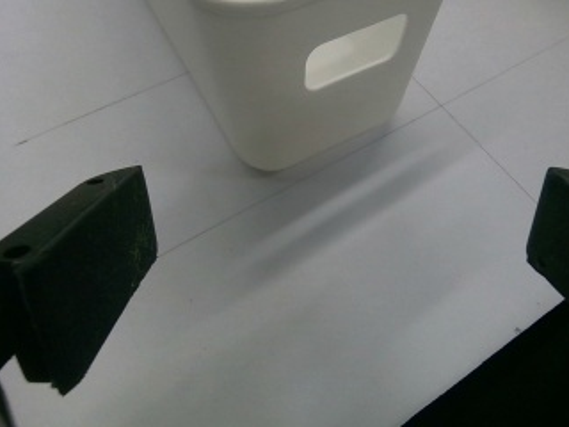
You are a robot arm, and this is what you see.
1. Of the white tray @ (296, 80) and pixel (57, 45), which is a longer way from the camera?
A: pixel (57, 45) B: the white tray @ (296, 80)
A
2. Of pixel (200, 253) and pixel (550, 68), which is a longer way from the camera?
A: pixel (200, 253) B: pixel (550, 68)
B
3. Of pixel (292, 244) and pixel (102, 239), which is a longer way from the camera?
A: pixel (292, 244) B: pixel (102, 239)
A
